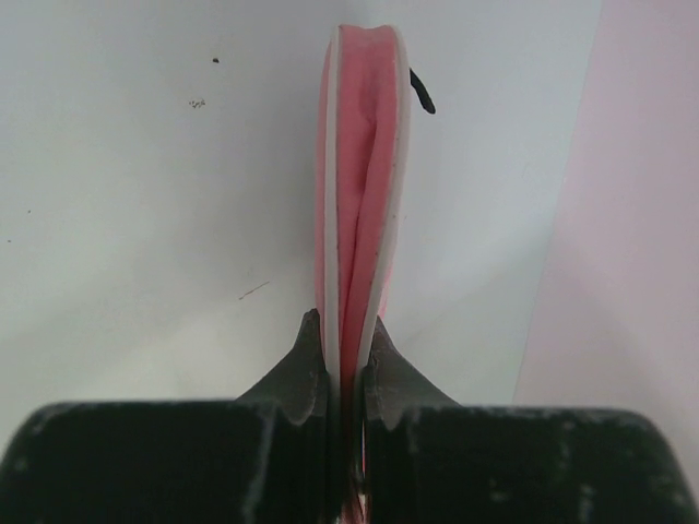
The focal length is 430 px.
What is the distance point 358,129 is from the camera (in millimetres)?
113

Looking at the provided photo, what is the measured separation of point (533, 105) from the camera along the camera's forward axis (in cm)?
39.1

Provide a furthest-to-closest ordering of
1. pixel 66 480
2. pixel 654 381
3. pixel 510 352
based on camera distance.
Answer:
pixel 510 352, pixel 654 381, pixel 66 480

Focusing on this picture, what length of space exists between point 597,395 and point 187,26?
2.349 feet

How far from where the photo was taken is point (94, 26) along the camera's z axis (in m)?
0.19

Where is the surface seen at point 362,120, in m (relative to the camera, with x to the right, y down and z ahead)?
(0.003, -0.039, 0.114)

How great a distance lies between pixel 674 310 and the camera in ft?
1.56

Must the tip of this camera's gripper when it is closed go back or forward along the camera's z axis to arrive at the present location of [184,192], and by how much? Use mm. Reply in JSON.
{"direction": "forward", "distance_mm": 98}

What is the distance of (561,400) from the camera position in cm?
73.1

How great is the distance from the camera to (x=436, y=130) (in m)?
0.34

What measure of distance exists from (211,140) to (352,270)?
17.3 cm

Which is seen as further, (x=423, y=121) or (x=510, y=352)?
(x=510, y=352)

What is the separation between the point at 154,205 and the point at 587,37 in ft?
1.31

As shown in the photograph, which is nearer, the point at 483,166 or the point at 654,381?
the point at 483,166

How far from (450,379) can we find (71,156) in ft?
1.75

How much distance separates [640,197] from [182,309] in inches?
18.31

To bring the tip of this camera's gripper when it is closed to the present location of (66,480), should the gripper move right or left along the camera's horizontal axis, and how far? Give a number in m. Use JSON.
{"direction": "left", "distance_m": 0.019}

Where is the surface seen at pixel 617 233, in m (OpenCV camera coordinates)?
(0.311, -0.039, 0.492)

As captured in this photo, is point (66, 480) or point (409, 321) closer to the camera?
point (66, 480)

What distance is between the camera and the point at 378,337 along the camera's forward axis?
118 millimetres

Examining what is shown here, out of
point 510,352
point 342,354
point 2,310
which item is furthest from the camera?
point 510,352

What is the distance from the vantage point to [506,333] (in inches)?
25.20

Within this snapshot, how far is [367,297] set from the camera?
0.10 metres

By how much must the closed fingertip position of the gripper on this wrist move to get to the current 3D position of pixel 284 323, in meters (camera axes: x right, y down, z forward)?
(-0.054, 0.030, 0.202)

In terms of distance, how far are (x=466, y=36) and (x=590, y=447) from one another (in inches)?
13.12

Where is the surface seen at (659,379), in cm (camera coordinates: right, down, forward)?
(39.6, 14.6, 54.1)

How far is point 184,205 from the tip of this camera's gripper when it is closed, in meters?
0.15
